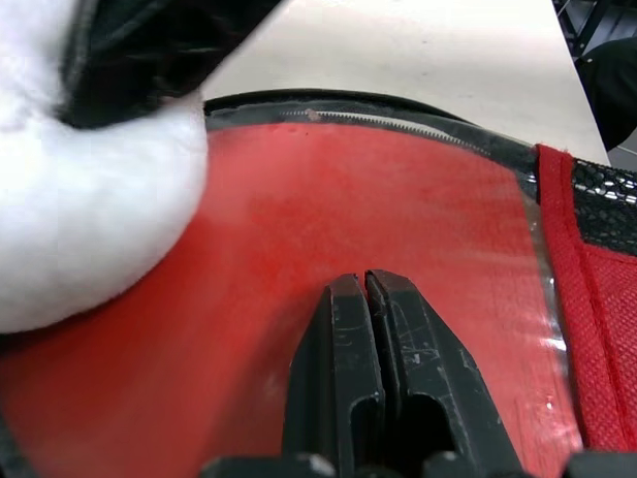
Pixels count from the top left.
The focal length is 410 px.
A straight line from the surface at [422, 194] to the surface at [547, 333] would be 5.4 centimetres long.
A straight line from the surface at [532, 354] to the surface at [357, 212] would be 6.0 centimetres long.
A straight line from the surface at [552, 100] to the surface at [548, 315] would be 14.9 centimetres long.
